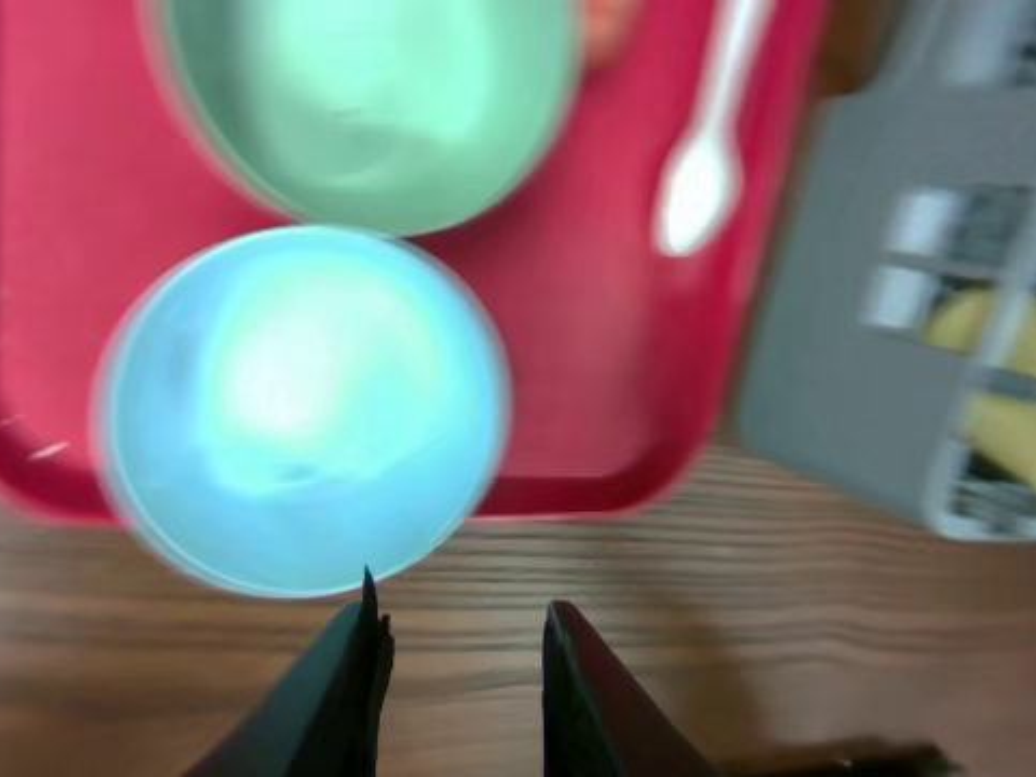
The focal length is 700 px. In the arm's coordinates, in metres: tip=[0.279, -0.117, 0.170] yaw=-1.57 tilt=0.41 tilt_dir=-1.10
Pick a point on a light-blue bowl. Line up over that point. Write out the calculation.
Light-blue bowl: pixel (303, 411)
Spot straight below the gripper: (292, 368)
Offset right in the image ≈ 0.003 m
Offset up in the image ≈ -0.016 m
Image right, in the arm's axes = (cos(yaw), sin(yaw)) = (cos(-1.57), sin(-1.57)) = (0.001, -1.000)
Image up, in the arm's axes = (-sin(yaw), cos(yaw)) = (1.000, 0.001)
Move = offset right × image right + offset up × image up = 0.003 × (0.001, -1.000) + (-0.016) × (1.000, 0.001) = (-0.016, -0.003) m
Target = tip + move = (0.279, -0.117) + (-0.016, -0.003) = (0.263, -0.120) m
Length of the move = √((-0.016)² + (-0.003)²) = 0.016 m
Lined up before the move (within 0.02 m)? 0.016 < 0.02, so yes
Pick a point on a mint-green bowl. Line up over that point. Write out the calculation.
Mint-green bowl: pixel (367, 98)
Spot straight below the gripper: (292, 368)
Offset right in the image ≈ 0.032 m
Offset up in the image ≈ 0.090 m
Image right, in the arm's axes = (cos(yaw), sin(yaw)) = (cos(-1.57), sin(-1.57)) = (0.001, -1.000)
Image up, in the arm's axes = (-sin(yaw), cos(yaw)) = (1.000, 0.001)
Move = offset right × image right + offset up × image up = 0.032 × (0.001, -1.000) + 0.090 × (1.000, 0.001) = (0.090, -0.032) m
Target = tip + move = (0.279, -0.117) + (0.090, -0.032) = (0.369, -0.149) m
Length of the move = √(0.090² + (-0.032)²) = 0.096 m
Lined up before the move (within 0.02 m)? 0.096 ≥ 0.02, so no
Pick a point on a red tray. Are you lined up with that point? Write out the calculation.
Red tray: pixel (11, 324)
Spot straight below the gripper: (292, 368)
Offset right in the image ≈ -0.085 m
Offset up in the image ≈ 0.017 m
Image right, in the arm's axes = (cos(yaw), sin(yaw)) = (cos(-1.57), sin(-1.57)) = (0.001, -1.000)
Image up, in the arm's axes = (-sin(yaw), cos(yaw)) = (1.000, 0.001)
Move = offset right × image right + offset up × image up = -0.085 × (0.001, -1.000) + 0.017 × (1.000, 0.001) = (0.017, 0.085) m
Target = tip + move = (0.279, -0.117) + (0.017, 0.085) = (0.296, -0.032) m
Length of the move = √(0.017² + 0.085²) = 0.087 m
Lined up (within 0.02 m)? 0.087 ≥ 0.02, so no
